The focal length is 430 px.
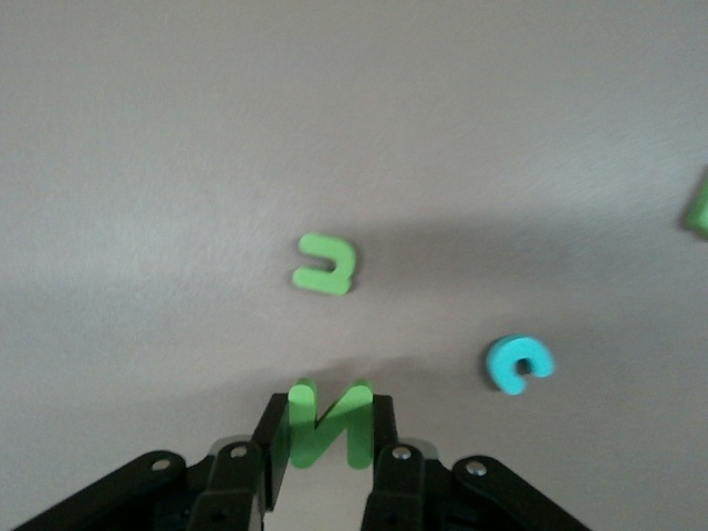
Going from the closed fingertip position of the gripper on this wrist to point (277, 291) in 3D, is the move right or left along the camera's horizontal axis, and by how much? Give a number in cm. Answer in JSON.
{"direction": "left", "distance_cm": 2.5}

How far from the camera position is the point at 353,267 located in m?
0.180

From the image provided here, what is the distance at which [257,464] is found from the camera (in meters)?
0.116

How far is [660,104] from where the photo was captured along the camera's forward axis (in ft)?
0.597

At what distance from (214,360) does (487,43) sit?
180mm

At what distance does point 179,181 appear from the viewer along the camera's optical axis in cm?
18.4

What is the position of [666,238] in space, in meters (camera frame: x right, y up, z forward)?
(0.134, 0.014, 0.185)

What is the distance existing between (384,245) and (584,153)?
0.095 m

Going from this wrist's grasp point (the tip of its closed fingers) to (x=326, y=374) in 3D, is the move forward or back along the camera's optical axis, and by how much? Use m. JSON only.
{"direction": "forward", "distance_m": 0.025}

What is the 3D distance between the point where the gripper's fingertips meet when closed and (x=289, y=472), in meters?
0.044

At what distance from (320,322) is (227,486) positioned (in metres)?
0.089

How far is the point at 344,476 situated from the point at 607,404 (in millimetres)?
122

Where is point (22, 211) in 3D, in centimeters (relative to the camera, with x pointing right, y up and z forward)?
(-14.6, 2.5, 18.5)

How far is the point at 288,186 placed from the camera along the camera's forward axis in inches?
7.26

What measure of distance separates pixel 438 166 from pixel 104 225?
0.482 feet

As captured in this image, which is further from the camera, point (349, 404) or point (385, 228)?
point (385, 228)

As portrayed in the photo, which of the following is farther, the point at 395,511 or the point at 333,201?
the point at 333,201

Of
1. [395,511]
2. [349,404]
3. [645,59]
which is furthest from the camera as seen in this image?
[645,59]

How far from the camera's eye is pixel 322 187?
0.184m

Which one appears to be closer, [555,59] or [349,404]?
[349,404]

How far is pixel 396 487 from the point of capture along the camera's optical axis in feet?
0.341

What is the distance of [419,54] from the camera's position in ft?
0.594

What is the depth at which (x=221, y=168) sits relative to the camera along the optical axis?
0.603ft

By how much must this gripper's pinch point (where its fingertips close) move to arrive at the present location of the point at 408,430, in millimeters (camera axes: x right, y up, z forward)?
(33, -9, 26)

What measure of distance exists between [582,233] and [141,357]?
20.1 cm

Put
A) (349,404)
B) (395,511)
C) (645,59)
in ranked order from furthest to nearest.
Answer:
1. (645,59)
2. (349,404)
3. (395,511)

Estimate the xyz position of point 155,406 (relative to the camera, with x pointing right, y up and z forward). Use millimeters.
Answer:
(-90, -61, 190)
